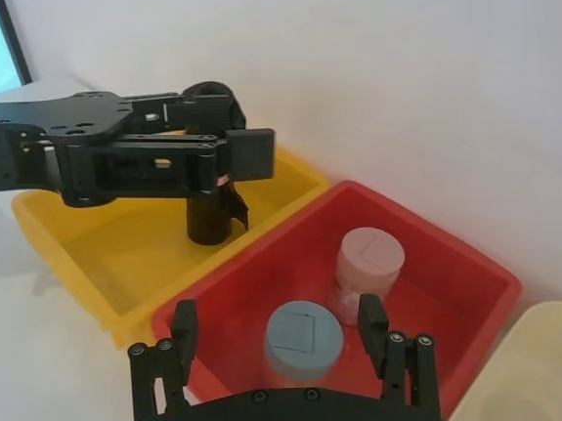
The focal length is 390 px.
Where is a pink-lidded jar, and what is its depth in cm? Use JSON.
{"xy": [370, 257], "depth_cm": 29.8}
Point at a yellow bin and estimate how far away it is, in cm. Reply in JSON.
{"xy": [122, 255], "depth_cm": 38.3}
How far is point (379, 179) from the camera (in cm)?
37.6
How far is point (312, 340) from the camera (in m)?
0.24
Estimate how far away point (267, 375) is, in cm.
30.7
